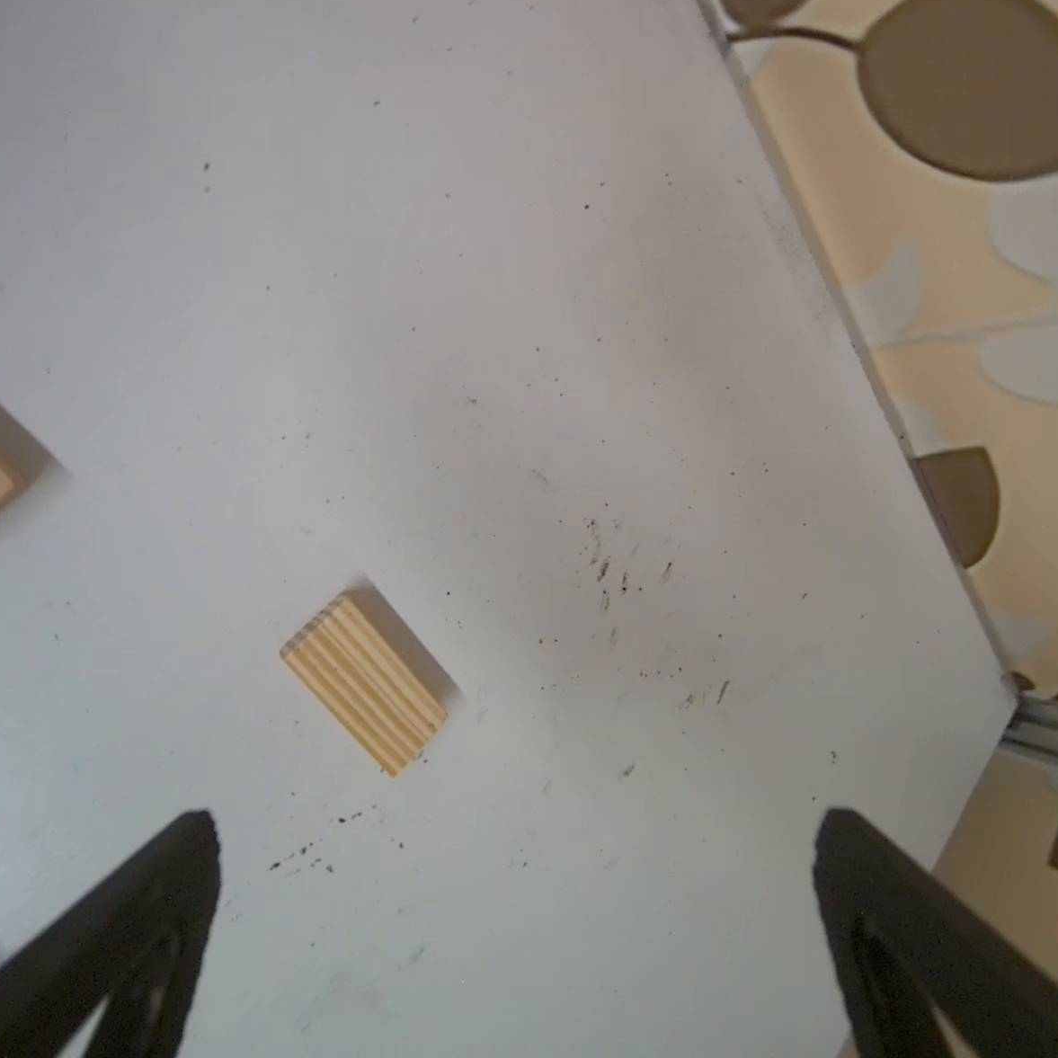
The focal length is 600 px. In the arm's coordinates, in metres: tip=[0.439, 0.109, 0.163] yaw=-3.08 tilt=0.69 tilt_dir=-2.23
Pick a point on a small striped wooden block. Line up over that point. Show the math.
Small striped wooden block: at (362, 682)
Where the gripper would land: (322, 669)
Error right in the picture ≈ 0.014 m
Error up in the picture ≈ -0.006 m
Picture right, in the arm's axes = (cos(yaw), sin(yaw)) = (cos(-3.08), sin(-3.08)) = (-0.998, -0.062)
Picture up, in the arm's axes = (-sin(yaw), cos(yaw)) = (0.062, -0.998)
Move = error right × picture right + error up × picture up = 0.014 × (-0.998, -0.062) + (-0.006) × (0.062, -0.998) = (-0.014, 0.005) m
Goal = tip + move = (0.439, 0.109) + (-0.014, 0.005) = (0.425, 0.114) m
Length of the move = √((-0.014)² + 0.005²) = 0.015 m
Lined up before the move (within 0.02 m)? 0.015 < 0.02, so yes
